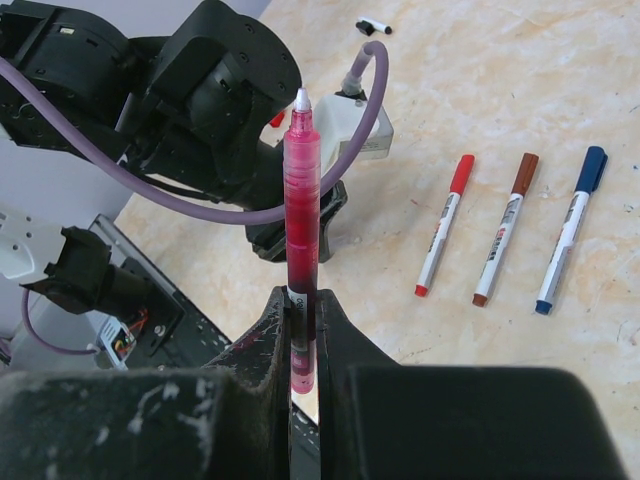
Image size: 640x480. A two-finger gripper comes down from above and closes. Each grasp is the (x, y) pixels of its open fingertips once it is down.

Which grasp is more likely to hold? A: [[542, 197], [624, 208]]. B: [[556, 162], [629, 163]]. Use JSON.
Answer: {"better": "A", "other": "off_balance"}

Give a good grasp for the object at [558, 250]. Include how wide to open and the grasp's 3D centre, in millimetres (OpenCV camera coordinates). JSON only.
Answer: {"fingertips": [[534, 241], [600, 248]], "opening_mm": 44, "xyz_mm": [186, 1, 293]}

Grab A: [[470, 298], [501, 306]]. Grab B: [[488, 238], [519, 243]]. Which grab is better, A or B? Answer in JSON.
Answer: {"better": "B", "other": "off_balance"}

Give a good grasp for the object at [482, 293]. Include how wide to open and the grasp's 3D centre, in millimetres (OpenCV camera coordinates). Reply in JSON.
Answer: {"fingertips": [[488, 226], [528, 233]], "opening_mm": 32, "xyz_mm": [155, -11, 322]}

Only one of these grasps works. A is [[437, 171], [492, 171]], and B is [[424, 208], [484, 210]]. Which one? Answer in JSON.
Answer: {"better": "B", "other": "off_balance"}

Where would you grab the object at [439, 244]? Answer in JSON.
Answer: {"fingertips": [[431, 222], [464, 227]]}

